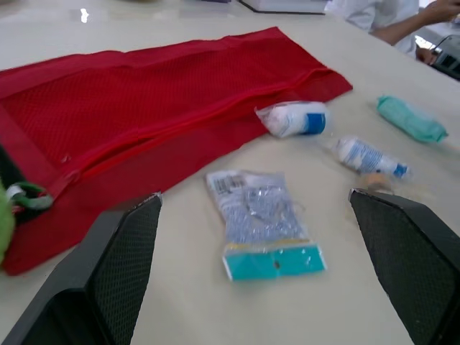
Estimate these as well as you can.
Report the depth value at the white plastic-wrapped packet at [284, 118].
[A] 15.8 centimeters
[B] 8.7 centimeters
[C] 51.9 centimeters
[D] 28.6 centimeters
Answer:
[D] 28.6 centimeters
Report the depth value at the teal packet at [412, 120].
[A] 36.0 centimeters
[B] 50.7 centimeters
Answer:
[A] 36.0 centimeters
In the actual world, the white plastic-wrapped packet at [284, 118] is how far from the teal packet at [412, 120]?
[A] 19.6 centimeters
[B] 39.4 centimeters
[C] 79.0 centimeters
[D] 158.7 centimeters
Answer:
[A] 19.6 centimeters
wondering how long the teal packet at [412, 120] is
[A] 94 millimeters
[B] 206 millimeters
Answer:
[A] 94 millimeters
